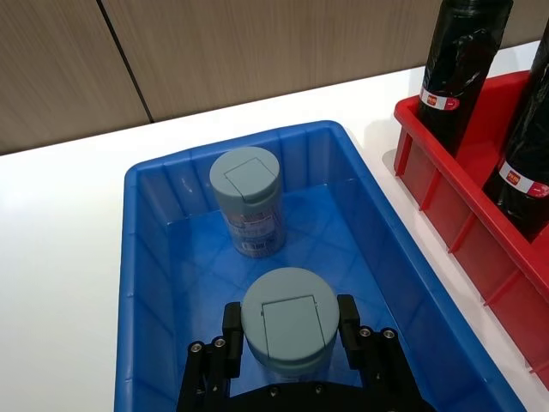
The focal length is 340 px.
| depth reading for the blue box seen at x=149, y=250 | 23.1 cm |
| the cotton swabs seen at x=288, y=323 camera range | 16.5 cm |
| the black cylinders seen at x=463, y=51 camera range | 21.2 cm |
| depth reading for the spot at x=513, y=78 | 29.3 cm |
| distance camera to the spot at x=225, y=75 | 40.0 cm |
